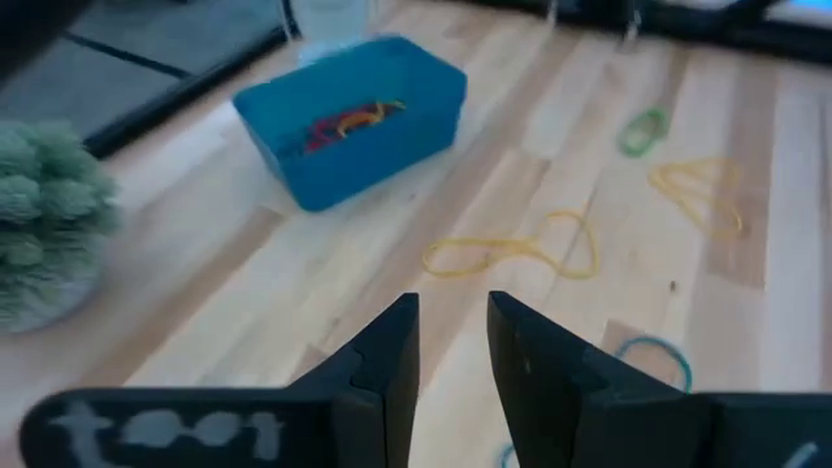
(1) Suppose the image is mirrored so that its left and right trade places. Is the spiky green plant @ 59,213 then on the left or right side?
Solution: right
(2) Should the gripper head right in the camera's view if it wants to get sideways closer to the spiky green plant @ 59,213?
Solution: no
